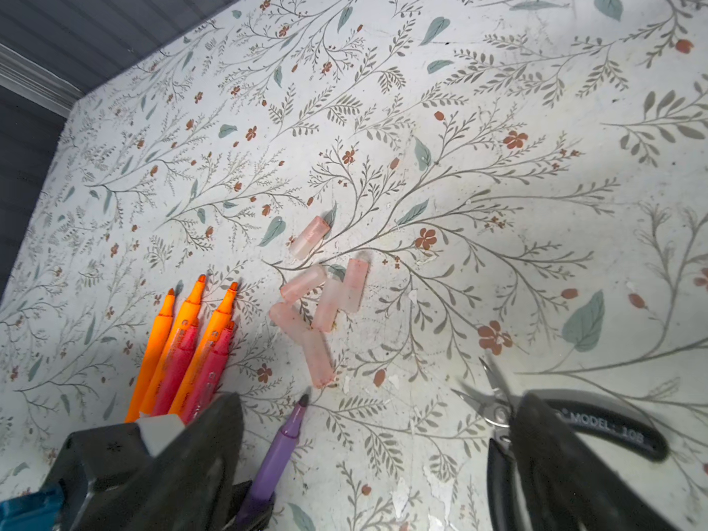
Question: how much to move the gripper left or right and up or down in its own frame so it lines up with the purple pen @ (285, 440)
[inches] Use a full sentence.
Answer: The sideways and vertical offset from the gripper's axis to the purple pen @ (285, 440) is 2.6 inches left and 5.6 inches down.

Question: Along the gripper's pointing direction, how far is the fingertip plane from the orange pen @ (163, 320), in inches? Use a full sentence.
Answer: The orange pen @ (163, 320) lies ahead of the gripper tips, along the gripper axis, by 7.5 inches.

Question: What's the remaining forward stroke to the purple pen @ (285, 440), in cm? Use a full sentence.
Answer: The along-axis distance from the fingertips to the purple pen @ (285, 440) works out to 8.3 centimetres.

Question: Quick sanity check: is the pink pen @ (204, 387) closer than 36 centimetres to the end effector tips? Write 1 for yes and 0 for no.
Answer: 1

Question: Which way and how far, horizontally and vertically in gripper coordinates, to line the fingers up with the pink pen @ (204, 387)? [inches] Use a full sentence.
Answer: The alignment correction needed for the pink pen @ (204, 387) in the tool frame is 5.8 inches left and 6.0 inches down.

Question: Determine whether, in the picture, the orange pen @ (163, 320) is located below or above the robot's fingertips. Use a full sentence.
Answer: In the picture, the orange pen @ (163, 320) is above the robot's fingertips.

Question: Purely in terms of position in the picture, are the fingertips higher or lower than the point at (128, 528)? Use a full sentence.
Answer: The fingertips are higher in the picture.

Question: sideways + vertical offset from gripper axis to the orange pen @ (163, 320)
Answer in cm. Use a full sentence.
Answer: Aligning the claw with the orange pen @ (163, 320) in the gripper frame takes 21.2 centimetres left and 14.0 centimetres down.

